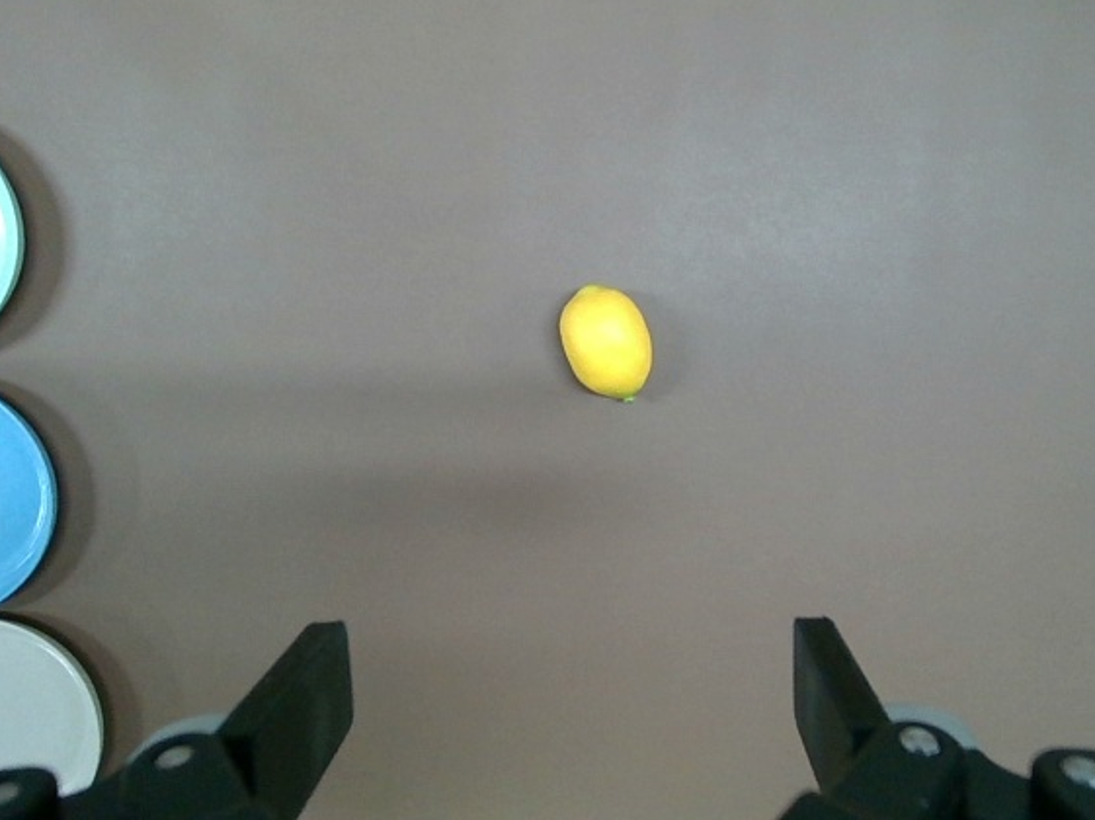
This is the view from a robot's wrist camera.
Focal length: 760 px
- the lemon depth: 21.5 in
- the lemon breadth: 2.5 in
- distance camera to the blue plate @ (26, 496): 23.5 in
